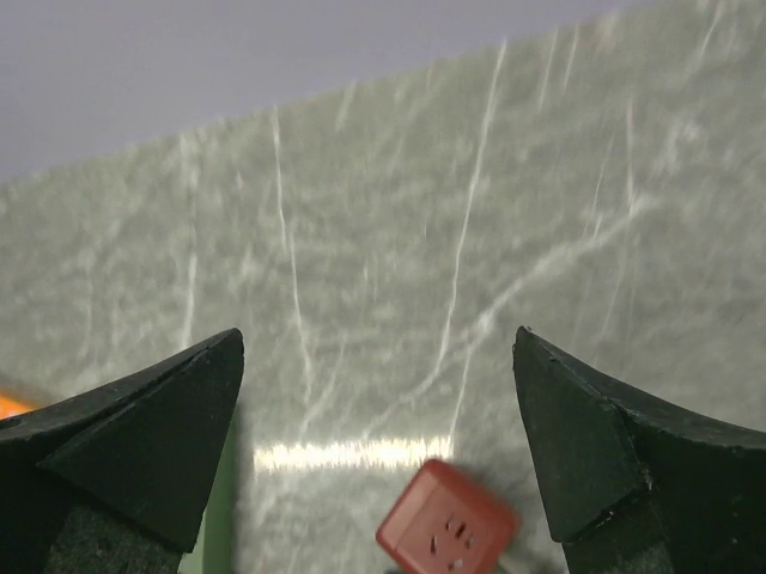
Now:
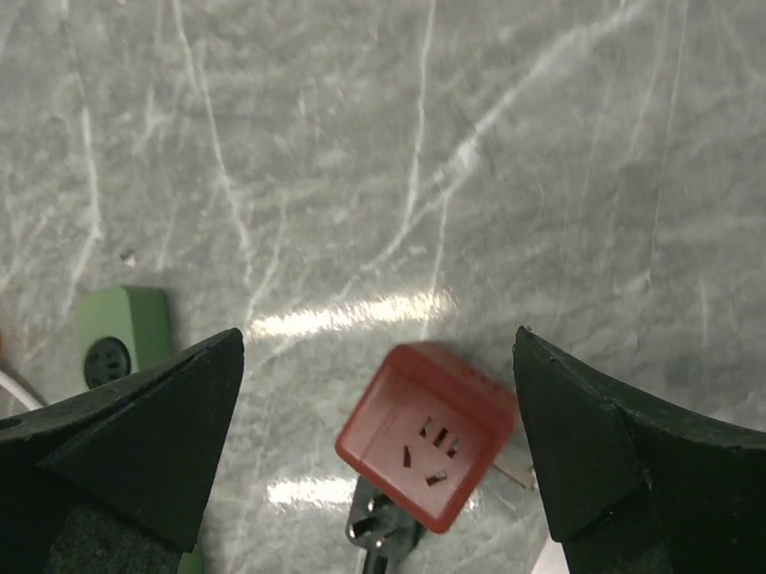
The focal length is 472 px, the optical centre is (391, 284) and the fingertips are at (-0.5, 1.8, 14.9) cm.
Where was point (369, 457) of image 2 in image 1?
[402, 545]
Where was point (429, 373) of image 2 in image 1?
[452, 480]
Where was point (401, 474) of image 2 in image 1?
[428, 559]
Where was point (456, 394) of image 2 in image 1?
[473, 498]
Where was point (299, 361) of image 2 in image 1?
[341, 471]
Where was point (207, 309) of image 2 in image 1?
[269, 419]
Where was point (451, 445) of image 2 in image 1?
[468, 538]
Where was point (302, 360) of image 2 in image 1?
[344, 470]
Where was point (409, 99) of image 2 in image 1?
[446, 278]
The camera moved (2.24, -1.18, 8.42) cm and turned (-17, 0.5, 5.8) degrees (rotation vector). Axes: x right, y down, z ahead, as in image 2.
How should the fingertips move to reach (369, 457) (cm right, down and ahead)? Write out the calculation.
Match in image 1: (402, 545)
Lens distortion: small
With the camera's turn undone = (402, 545) rotated by (17, -0.5, -5.8) degrees = (414, 382)
Parallax in y = 382 − 457 = -75 px
Pixels from centre = 382 − 284 = 98 px
Depth = (focal length × move down − pixels from centre × move ahead) / parallax = (472 × (-1.18) − 98 × 8.42) / (-75) = (-556.96 − 825.16) / (-75) = -1382.12 / (-75) = 18.4 cm
Right of the camera = (x − centre x) × depth / focal length = (369 − 391) × 18.4 / 472 = -0.9 cm
Down from the camera = (y − centre y) × depth / focal length = (457 − 284) × 18.4 / 472 = 6.7 cm
From the fingertips = (right, down, depth) − fingertips = (-0.9, 6.7, 18.4) − (-0.5, 1.8, 14.9) = (-0.4, 4.9, 3.5) cm
Would closing now pinch that exact spot? no
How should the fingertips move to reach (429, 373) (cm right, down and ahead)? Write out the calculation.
Match in image 1: (452, 480)
Lens distortion: small
With the camera's turn undone = (452, 480) rotated by (17, -0.5, -5.8) degrees = (455, 324)
Parallax in y = 324 − 373 = -49 px
Pixels from centre = 324 − 284 = 40 px
Depth = (focal length × move down − pixels from centre × move ahead) / parallax = (472 × (-1.18) − 40 × 8.42) / (-49) = (-556.96 − 336.8) / (-49) = -893.76 / (-49) = 18.2 cm
Right of the camera = (x − centre x) × depth / focal length = (429 − 391) × 18.2 / 472 = 1.5 cm
Down from the camera = (y − centre y) × depth / focal length = (373 − 284) × 18.2 / 472 = 3.4 cm
From the fingertips = (right, down, depth) − fingertips = (1.5, 3.4, 18.2) − (-0.5, 1.8, 14.9) = (2.0, 1.6, 3.3) cm
Would closing now pinch that exact spot? no
